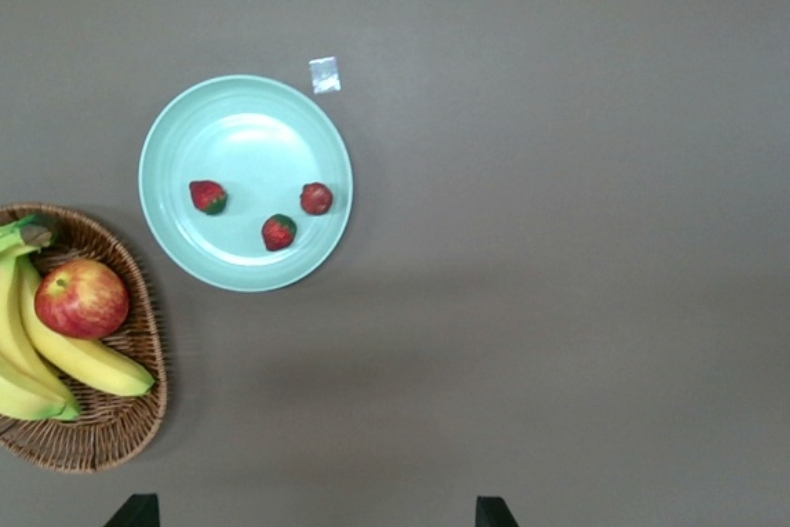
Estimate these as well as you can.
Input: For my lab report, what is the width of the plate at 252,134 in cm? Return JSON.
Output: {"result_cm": 19.8}
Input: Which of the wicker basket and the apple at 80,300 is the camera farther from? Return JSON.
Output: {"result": "wicker basket"}
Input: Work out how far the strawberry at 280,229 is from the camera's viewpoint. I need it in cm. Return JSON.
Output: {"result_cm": 50.1}
